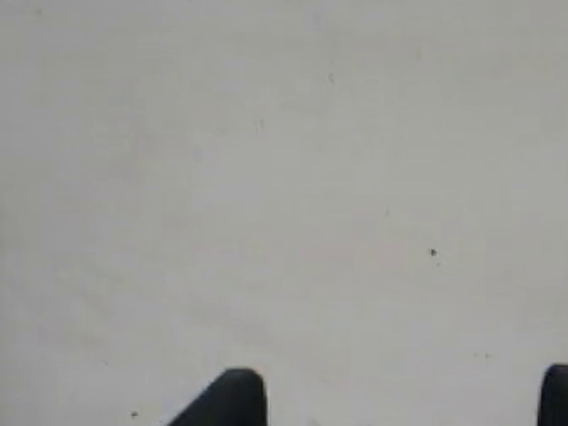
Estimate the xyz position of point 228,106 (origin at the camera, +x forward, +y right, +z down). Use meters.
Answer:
(0.305, -0.020, -0.038)

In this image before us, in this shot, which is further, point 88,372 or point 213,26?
point 213,26

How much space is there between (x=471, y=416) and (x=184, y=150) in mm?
138

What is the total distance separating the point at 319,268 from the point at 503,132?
76mm

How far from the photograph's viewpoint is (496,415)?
0.730ft

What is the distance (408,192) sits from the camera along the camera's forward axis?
0.266 m

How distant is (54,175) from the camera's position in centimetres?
30.8

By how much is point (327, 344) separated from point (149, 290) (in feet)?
0.207

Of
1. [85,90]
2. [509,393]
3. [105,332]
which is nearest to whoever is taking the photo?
[509,393]

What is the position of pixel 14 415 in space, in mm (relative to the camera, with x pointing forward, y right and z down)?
(262, -81, 61)

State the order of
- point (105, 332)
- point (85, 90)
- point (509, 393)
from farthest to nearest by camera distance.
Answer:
point (85, 90), point (105, 332), point (509, 393)

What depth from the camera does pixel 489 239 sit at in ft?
0.821

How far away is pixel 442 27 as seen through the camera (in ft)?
0.983

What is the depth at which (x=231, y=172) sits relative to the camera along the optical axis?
289 mm

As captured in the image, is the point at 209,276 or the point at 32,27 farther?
the point at 32,27

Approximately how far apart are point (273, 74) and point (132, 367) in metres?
0.117

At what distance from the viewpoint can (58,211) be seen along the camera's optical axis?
0.299 meters

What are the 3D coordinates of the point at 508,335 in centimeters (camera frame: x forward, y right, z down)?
(23.3, 6.4, 3.5)

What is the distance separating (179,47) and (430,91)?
0.101 metres

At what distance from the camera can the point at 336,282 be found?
0.256 m

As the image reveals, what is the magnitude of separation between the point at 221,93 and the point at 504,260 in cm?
12.4

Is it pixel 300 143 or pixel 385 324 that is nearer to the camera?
pixel 385 324

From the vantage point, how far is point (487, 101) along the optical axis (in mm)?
278
